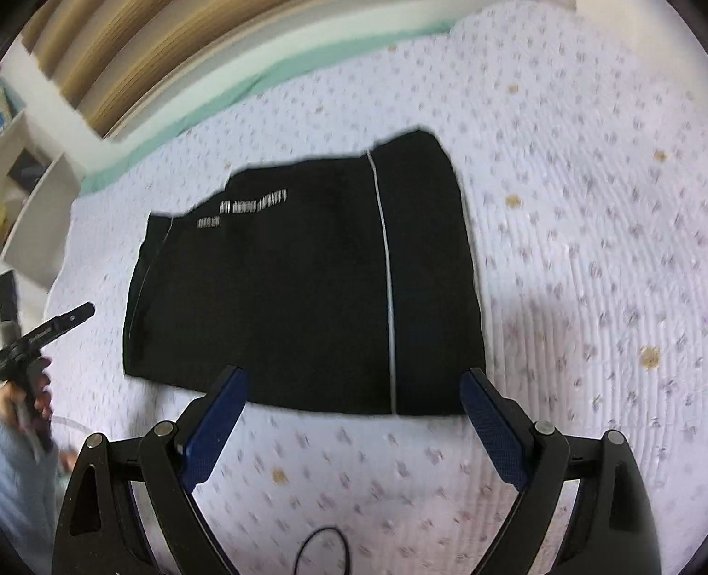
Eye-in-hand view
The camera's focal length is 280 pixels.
depth of pixel (254, 485)
(in inches) Roughly is fine.

10 in

Tell me how far it is between pixel (546, 119) and pixel (562, 384). (in inches) Roughly is fine.

13 in

Is the gap between the camera and pixel (546, 119) smaller than 4.2 in? Answer yes or no.

No

Which one is closer to the lens, pixel (321, 119) or pixel (441, 496), in this image?

Pixel (441, 496)

